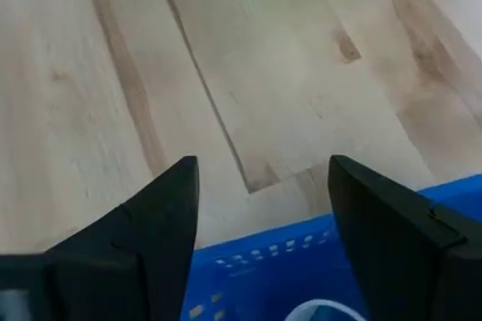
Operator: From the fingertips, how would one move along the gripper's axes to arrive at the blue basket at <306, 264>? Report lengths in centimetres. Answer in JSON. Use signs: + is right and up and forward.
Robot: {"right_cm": 2.2, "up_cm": -7.4, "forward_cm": 4.7}
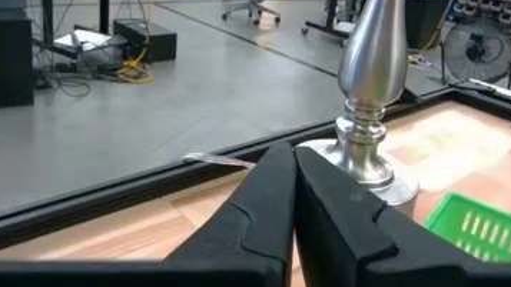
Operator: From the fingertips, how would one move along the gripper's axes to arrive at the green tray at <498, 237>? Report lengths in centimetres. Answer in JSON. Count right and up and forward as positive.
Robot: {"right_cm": 18.1, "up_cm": -17.7, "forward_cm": 19.7}
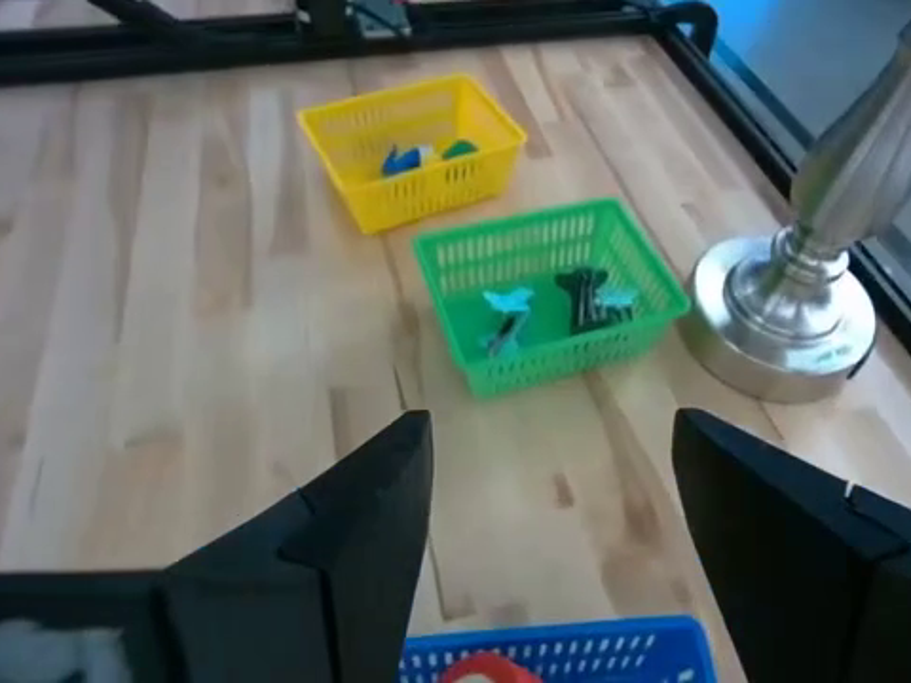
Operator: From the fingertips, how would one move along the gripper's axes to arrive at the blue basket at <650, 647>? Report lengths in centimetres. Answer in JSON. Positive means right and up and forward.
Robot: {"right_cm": 5.3, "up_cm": -17.5, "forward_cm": 11.8}
